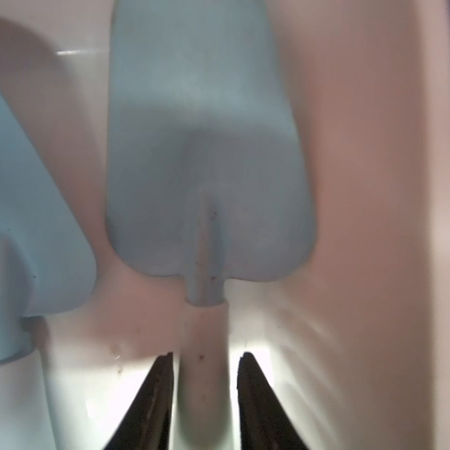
(1) Would the light blue shovel @ (209,156) remain out ahead of the end effector after it moves 2 centimetres forward? Write 1 for yes and 0 for no.
Solution: 1
(2) how much left or right till im lined up with the light blue shovel @ (209,156)
In cm, please. Use signs: + is right.
Solution: +0.2
(3) Up or down, going by the wrist camera, to point the end effector at the light blue shovel @ (209,156)?
Solution: up
